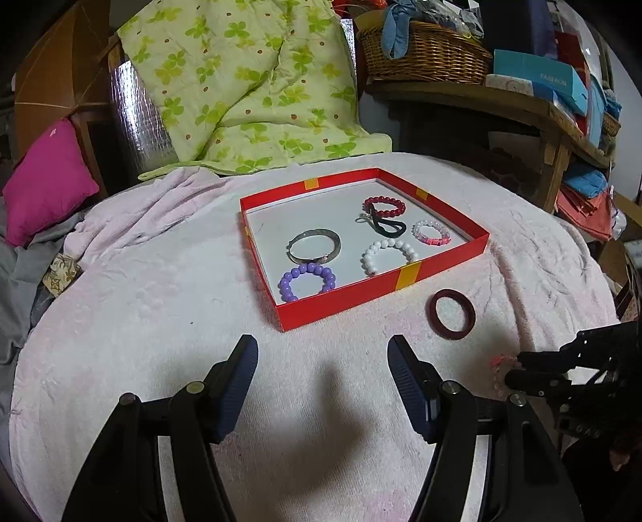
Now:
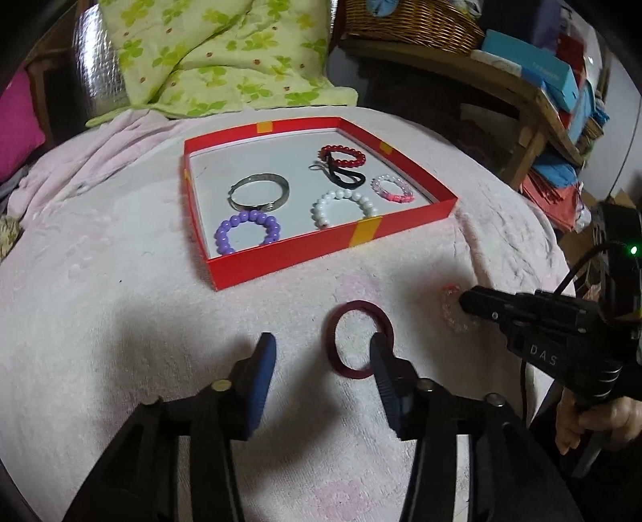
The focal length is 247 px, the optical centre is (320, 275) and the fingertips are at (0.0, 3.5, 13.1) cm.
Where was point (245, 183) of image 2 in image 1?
[301, 238]
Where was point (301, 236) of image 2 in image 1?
[353, 284]
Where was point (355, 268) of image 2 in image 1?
[402, 308]
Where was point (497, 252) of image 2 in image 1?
[531, 279]
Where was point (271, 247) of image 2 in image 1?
[329, 295]
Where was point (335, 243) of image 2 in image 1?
[383, 288]
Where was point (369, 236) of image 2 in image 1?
[413, 279]
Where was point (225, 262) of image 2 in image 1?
[290, 308]
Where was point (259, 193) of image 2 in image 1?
[314, 247]
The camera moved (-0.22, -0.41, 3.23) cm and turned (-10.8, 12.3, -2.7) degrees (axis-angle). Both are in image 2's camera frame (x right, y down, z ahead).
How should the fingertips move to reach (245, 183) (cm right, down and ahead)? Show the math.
Match in image 1: (301, 238)
Lens distortion: small
With the camera's turn undone = (301, 238) rotated by (10.8, -12.3, 2.7) degrees = (247, 183)
Disparity in x = 247 - 245 = 2 px, too small to triangulate
Estimated depth ≈ 24.8 cm
Right of the camera ≈ -8.2 cm
Down from the camera ≈ -10.1 cm
From the fingertips = (right, down, depth) - fingertips = (-8.2, -10.1, 24.8) - (0.0, 3.5, 13.1) = (-8.2, -13.6, 11.7) cm
Between the fingers? no
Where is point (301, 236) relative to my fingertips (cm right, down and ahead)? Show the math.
Match in image 1: (353, 284)
Lens distortion: small
With the camera's turn undone = (353, 284) rotated by (10.8, -12.3, 2.7) degrees = (300, 237)
Disparity in x = 300 - 301 = -1 px, too small to triangulate
Estimated depth ≈ 16.7 cm
Right of the camera = (x - centre x) · depth / focal length = (301 - 320) · 16.7 / 247 = -1.3 cm
Down from the camera = (y - centre y) · depth / focal length = (236 - 275) · 16.7 / 247 = -2.6 cm
From the fingertips = (right, down, depth) - fingertips = (-1.3, -2.6, 16.7) - (0.0, 3.5, 13.1) = (-1.3, -6.1, 3.6) cm
Between the fingers? no
